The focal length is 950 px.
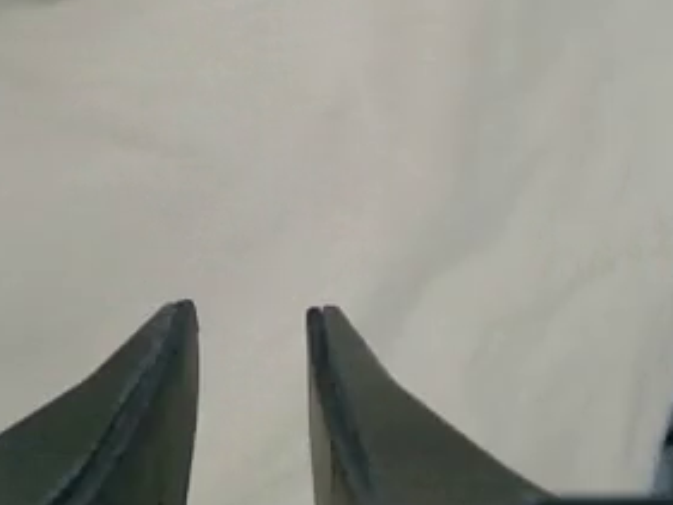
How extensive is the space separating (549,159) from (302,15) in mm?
135

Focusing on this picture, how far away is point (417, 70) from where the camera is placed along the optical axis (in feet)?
1.268

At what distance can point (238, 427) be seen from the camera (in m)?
0.366

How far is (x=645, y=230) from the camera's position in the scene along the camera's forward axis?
0.456 meters

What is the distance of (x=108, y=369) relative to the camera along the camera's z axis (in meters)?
0.111

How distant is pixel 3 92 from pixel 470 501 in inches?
10.81

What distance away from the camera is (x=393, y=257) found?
1.282 feet

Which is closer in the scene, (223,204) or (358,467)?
(358,467)

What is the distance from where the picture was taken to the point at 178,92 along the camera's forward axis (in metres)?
0.339

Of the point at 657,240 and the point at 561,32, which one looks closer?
the point at 561,32

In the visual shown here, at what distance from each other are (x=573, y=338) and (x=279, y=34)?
199 millimetres

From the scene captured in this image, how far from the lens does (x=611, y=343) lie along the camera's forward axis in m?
0.454

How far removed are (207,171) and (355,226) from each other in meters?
0.067

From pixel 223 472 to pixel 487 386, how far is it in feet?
0.413

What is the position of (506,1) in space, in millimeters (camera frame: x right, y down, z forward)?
(73, -108, 404)

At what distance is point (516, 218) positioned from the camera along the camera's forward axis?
1.374 feet

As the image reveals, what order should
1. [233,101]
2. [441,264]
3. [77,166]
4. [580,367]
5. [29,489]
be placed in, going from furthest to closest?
[580,367] → [441,264] → [233,101] → [77,166] → [29,489]

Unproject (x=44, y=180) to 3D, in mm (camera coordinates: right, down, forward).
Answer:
(-101, -25, 319)

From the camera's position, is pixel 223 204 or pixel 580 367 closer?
pixel 223 204

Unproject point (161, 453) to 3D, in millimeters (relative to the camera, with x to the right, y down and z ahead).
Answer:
(-22, 25, 116)

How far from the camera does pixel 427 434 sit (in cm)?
9.4

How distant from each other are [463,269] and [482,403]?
6.1 centimetres

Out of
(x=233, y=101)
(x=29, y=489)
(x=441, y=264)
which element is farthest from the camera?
(x=441, y=264)
